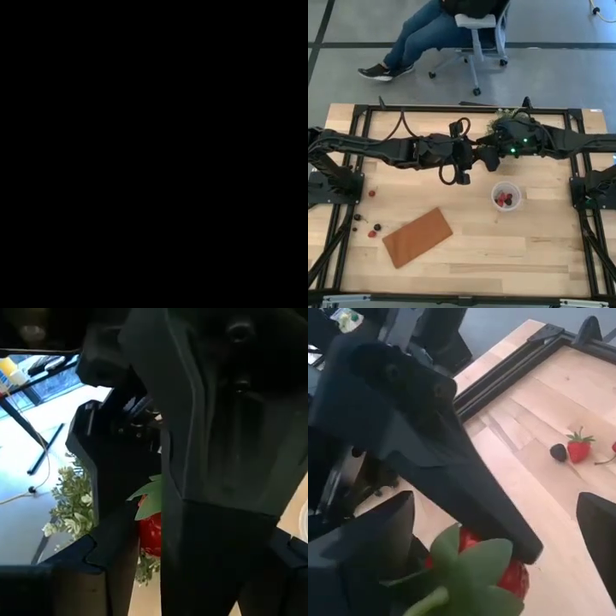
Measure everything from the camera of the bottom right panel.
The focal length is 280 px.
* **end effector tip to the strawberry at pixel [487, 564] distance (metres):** 0.038
